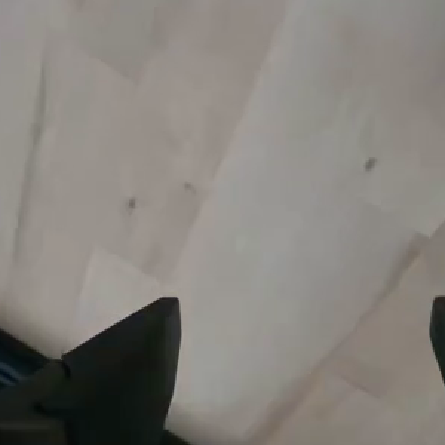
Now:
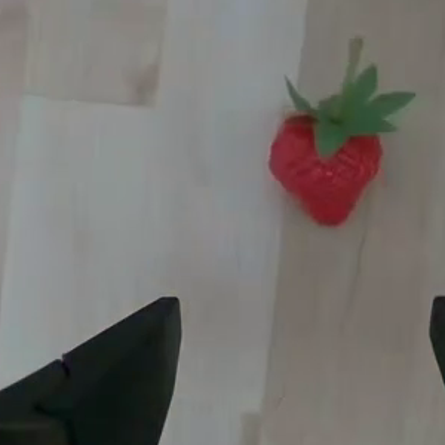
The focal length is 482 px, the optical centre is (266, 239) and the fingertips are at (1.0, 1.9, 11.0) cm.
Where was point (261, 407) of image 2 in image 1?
[434, 234]
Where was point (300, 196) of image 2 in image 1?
out of view
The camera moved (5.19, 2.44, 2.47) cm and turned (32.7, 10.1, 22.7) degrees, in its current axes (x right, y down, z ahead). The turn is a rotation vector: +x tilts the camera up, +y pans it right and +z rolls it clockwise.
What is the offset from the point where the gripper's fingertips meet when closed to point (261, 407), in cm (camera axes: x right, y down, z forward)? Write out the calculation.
Same point in image 1: (434, 234)
Lens distortion: small
Without the rotation = (434, 234) rotated by (-32.7, -10.1, -22.7) degrees = (401, 467)
Parallax in x = 401 − 261 = 140 px
Pixels from centre = 401 − 266 = 135 px
Depth = (focal length × move right − pixels from centre × move ahead) ÷ parallax = (482 × 5.19 − 135 × 2.47) ÷ 140 = (2501.58 − 333.45) ÷ 140 = 2168.13 ÷ 140 = 15.5 cm
Right of the camera = (x − centre x) × depth ÷ focal length = (261 − 266) × 15.5 ÷ 482 = -0.2 cm
Down from the camera = (y − centre y) × depth ÷ focal length = (407 − 239) × 15.5 ÷ 482 = 5.4 cm
Offset = (right, down, depth) − fingertips = (-0.2, 5.4, 15.5) − (1.0, 1.9, 11.0) = (-1.2, 3.5, 4.5) cm
Between the fingers? no
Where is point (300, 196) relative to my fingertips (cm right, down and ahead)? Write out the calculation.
Same point in image 1: out of view, so can't triangulate
Depth ≈ 14.1 cm
Right of the camera = (x − centre x) × depth ÷ focal length = (300 − 266) × 14.1 ÷ 482 = 1.0 cm
Down from the camera = (y − centre y) × depth ÷ focal length = (196 − 239) × 14.1 ÷ 482 = -1.3 cm
Offset = (right, down, depth) − fingertips = (1.0, -1.3, 14.1) − (1.0, 1.9, 11.0) = (0.0, -3.2, 3.1) cm
Between the fingers? no
